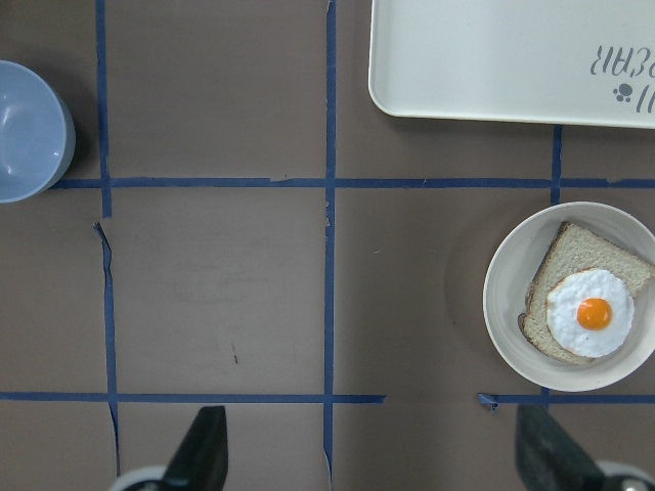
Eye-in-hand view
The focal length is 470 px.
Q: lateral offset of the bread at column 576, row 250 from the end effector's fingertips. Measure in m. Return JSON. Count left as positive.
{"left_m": -0.244}
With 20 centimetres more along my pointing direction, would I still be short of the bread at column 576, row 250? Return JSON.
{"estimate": true}
